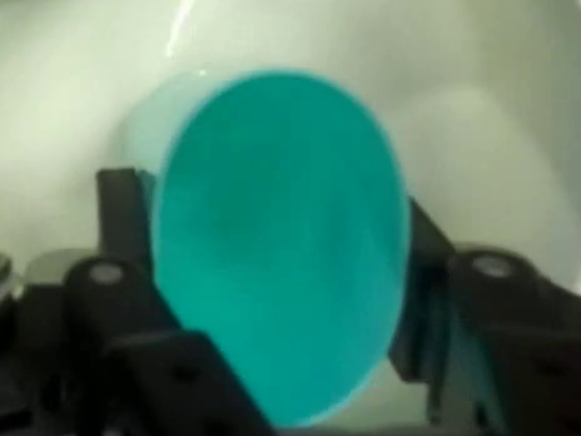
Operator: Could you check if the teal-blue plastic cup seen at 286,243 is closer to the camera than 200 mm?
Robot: Yes.
